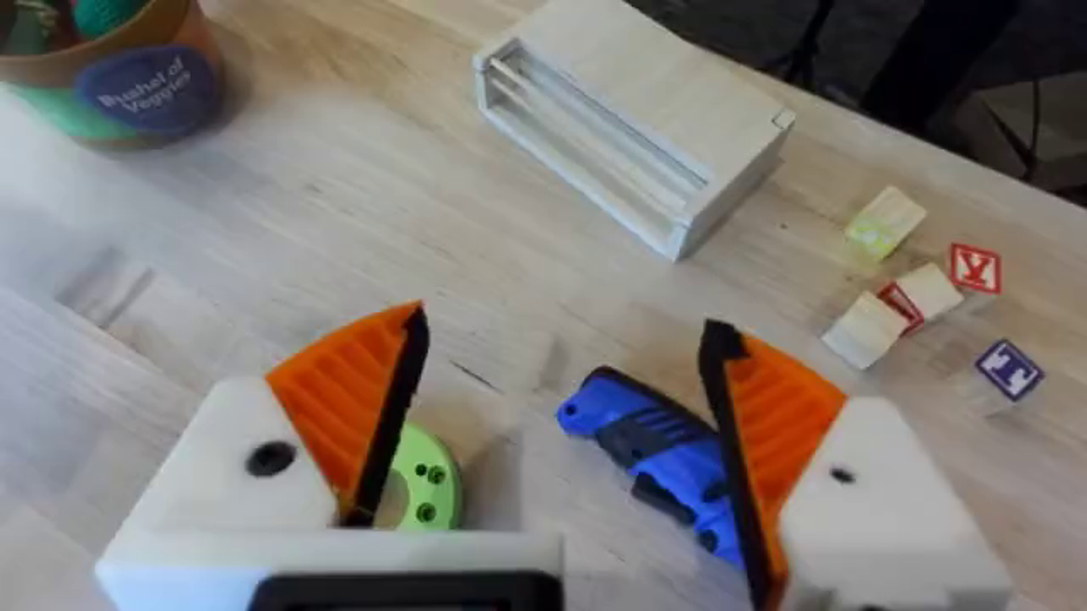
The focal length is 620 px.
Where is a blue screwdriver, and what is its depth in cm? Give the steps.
Position in the image: (661, 457)
Endpoints: (643, 500), (702, 422)
Size in pixels = √((702 - 643)² + (500 - 422)²) = 98 px
Real size ≈ 5.1 cm
Distance from the camera = focal length · real size / size in pixels = 620 · 5.1 / 98 = 32.3 cm
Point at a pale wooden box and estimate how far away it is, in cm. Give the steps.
Position in the image: (629, 117)
Endpoints: (569, 183), (680, 39)
Size in pixels = √((680 - 569)² + (183 - 39)²) = 182 px
Real size ≈ 12.1 cm
Distance from the camera = focal length · real size / size in pixels = 620 · 12.1 / 182 = 41.2 cm
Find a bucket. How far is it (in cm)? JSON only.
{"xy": [111, 61], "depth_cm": 36.0}
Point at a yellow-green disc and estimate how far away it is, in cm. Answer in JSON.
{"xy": [416, 484], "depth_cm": 32.3}
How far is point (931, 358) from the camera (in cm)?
37.8
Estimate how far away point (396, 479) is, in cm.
33.7
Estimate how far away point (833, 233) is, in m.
0.42
